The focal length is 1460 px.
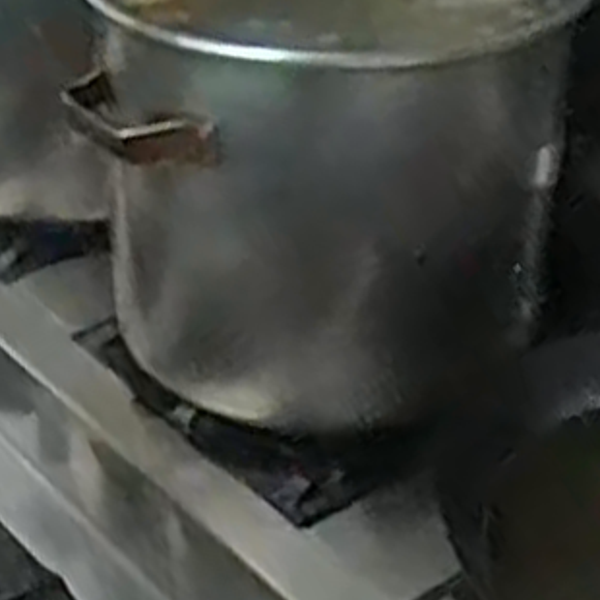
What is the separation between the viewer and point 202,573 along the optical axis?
1.174 metres

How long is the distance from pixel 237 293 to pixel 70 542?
0.253m

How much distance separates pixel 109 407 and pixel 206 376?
0.087 m

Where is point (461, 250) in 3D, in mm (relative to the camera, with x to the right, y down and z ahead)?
(131, -40, 1178)

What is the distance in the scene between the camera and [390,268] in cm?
118.8

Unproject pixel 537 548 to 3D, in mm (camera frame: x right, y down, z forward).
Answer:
(191, 200, 1166)

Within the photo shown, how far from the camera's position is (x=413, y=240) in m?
1.181

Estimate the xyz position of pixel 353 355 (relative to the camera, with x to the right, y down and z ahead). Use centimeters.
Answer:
(4.5, 4.6, 121.9)

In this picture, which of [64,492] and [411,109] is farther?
[64,492]

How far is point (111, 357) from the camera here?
1.321 m

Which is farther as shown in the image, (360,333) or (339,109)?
(360,333)

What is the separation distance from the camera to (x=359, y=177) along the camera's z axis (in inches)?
44.14

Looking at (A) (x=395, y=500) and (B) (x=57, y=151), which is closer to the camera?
(A) (x=395, y=500)

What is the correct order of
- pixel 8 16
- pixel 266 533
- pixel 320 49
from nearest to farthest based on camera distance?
pixel 320 49 → pixel 266 533 → pixel 8 16

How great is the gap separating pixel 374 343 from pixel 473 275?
0.334 feet

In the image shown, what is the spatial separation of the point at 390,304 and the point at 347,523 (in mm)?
195

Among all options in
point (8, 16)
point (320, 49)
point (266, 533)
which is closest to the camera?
point (320, 49)

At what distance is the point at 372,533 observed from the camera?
1100 mm

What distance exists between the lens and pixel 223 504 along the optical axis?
1176mm

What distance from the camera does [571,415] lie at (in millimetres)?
1136

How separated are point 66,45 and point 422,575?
72.9 cm

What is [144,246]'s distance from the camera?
4.014ft

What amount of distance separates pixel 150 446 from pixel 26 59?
539 mm
